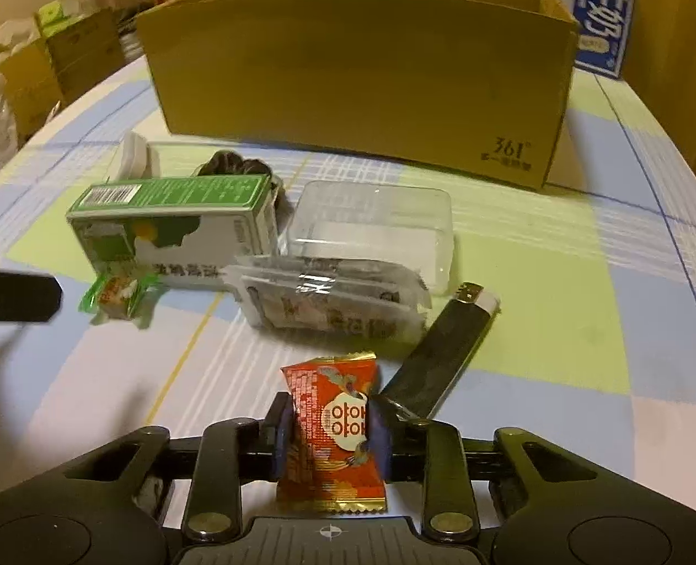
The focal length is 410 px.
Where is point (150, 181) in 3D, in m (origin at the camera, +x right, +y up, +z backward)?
(-0.105, 0.056, -0.200)

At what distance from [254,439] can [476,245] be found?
0.187 meters

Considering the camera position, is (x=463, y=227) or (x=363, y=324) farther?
(x=463, y=227)

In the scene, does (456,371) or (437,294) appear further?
(437,294)

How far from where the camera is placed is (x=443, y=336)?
186mm

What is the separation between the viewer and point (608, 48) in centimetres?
44.2

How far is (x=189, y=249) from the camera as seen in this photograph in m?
0.201

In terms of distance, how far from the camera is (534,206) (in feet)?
0.871

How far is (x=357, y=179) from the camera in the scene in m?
0.291

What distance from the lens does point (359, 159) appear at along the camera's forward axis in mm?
308

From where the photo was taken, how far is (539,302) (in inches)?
8.23

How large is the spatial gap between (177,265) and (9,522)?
180mm

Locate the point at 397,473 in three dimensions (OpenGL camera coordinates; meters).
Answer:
(0.012, -0.046, -0.092)

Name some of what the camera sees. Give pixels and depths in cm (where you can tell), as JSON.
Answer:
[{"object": "open cardboard box", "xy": [359, 73], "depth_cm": 25.6}, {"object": "red candy packet", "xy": [331, 434], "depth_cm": 13.2}, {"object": "clear plastic case", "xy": [370, 225]}, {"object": "checked tablecloth", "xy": [579, 277], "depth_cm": 22.1}, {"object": "dark lighter", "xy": [447, 349], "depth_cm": 18.2}]

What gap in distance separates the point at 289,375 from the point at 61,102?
125.1cm

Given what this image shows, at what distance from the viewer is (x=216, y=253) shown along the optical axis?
0.200 meters

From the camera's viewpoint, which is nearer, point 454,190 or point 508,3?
point 454,190

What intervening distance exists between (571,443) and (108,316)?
0.250 meters
